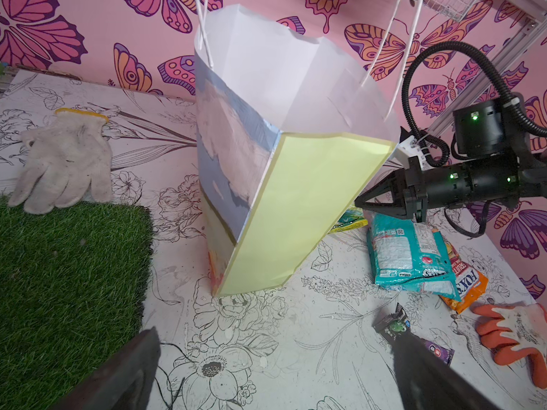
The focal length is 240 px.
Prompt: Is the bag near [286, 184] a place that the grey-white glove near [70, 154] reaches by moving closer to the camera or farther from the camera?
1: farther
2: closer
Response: 2

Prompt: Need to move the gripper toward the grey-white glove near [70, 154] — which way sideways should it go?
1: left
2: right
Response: 1

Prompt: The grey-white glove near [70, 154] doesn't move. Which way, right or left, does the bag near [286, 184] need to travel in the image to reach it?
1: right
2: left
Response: 2

